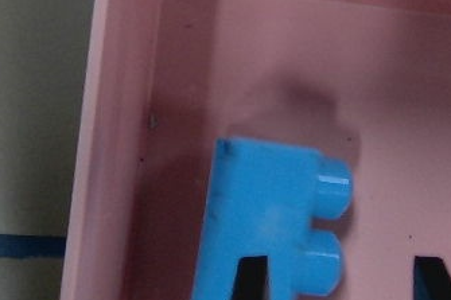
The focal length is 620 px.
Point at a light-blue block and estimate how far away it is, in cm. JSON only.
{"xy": [268, 189], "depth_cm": 24.7}
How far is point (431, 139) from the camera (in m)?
0.303
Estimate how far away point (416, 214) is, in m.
0.301
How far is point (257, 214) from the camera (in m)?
0.246
